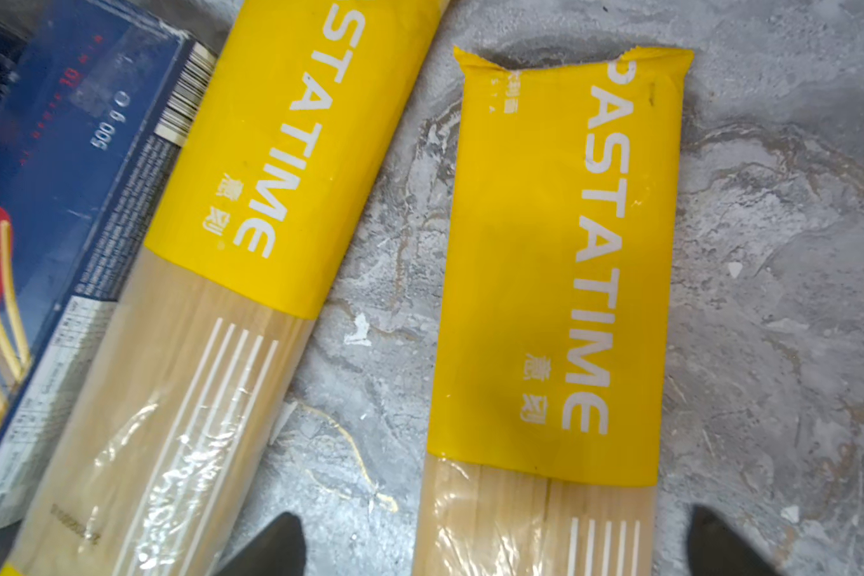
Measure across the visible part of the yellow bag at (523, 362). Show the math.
True span ≈ 8.1 cm
Edge pixels: (437, 356), (663, 373)
Apparent span = √((663 - 437)² + (373 - 356)²) = 227 px
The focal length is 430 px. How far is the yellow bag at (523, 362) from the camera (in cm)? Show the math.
Depth = focal length · true span / apparent span = 430 · 8.1 / 227 = 15.3 cm
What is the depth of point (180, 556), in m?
0.163
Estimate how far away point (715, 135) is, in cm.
17.5
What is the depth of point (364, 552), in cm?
17.7
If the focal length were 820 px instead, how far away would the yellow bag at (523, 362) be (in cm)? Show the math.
Depth = focal length · true span / apparent span = 820 · 8.1 / 227 = 29.3 cm
